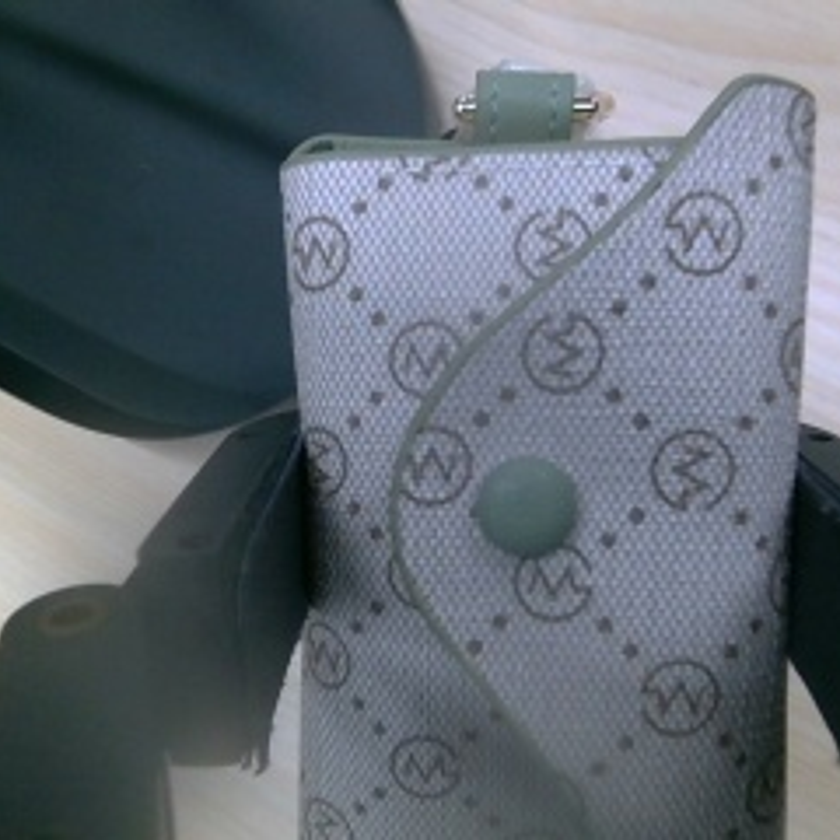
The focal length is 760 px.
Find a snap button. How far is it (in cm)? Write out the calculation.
Location: (526, 488)
Endpoints: (477, 505), (575, 505)
Span in the image = 575 − 477 = 98 px
Actual span ≈ 1.0 cm
Distance = focal length × actual span ÷ span in the image = 760 × 1.0 ÷ 98 = 7.8 cm
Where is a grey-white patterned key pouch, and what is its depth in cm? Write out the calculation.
Location: (547, 288)
Endpoints: (309, 458), (792, 458)
Span in the image = 792 − 309 = 483 px
Actual span ≈ 5.2 cm
Distance = focal length × actual span ÷ span in the image = 760 × 5.2 ÷ 483 = 8.2 cm
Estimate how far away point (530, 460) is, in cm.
7.9
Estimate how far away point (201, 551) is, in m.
0.068
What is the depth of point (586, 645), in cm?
8.0
